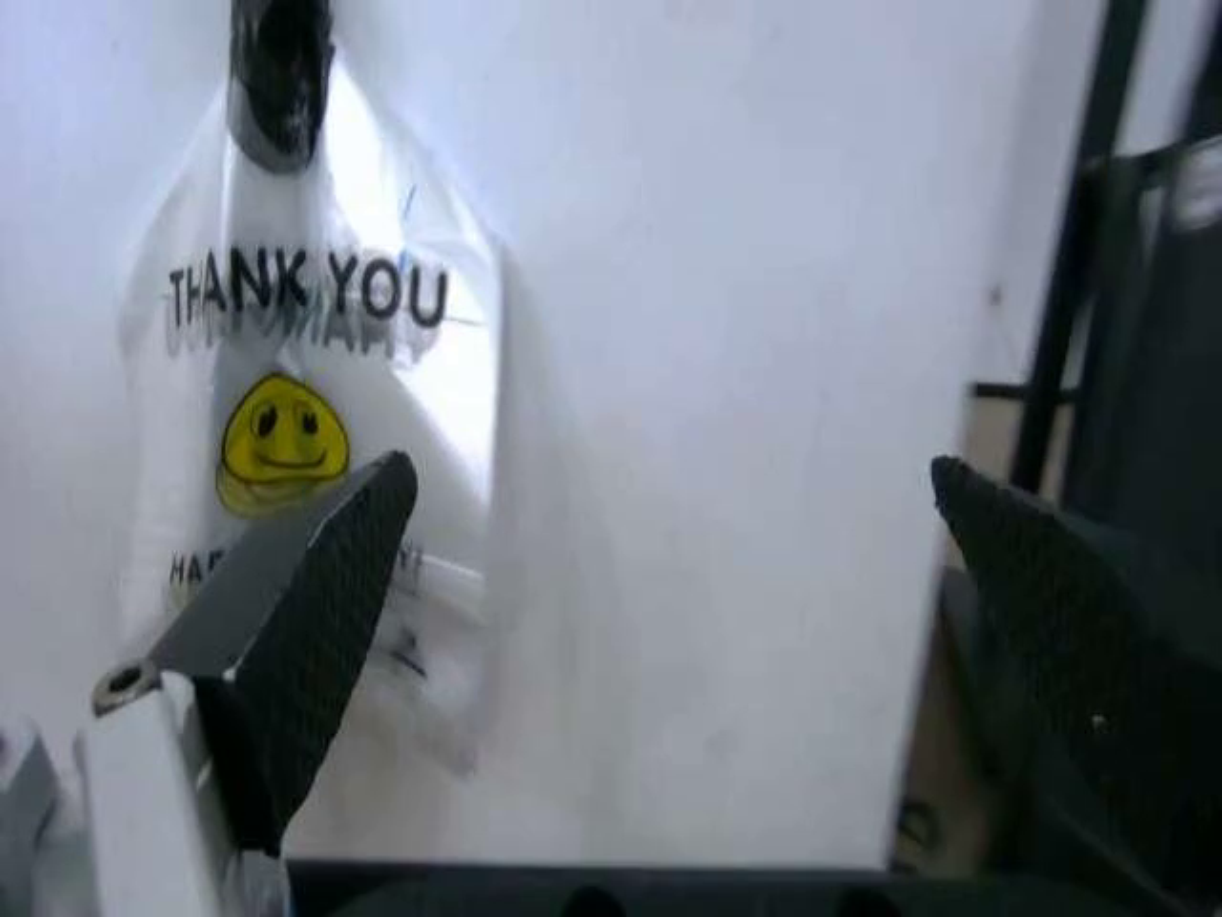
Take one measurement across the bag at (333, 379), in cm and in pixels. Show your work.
Real span: about 26.7 cm
Edge pixels: (128, 371), (496, 387)
Apparent span = sqrt((496 - 128)^2 + (387 - 371)^2) = 368 px
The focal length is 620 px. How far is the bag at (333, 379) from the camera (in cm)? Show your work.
Depth = focal length * real span / apparent span = 620 * 26.7 / 368 = 45.0 cm
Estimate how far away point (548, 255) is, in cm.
44.9
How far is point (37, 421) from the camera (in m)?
0.467
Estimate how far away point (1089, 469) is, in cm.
47.4
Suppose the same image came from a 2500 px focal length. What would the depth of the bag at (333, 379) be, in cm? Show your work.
Depth = focal length * real span / apparent span = 2500 * 26.7 / 368 = 181.4 cm
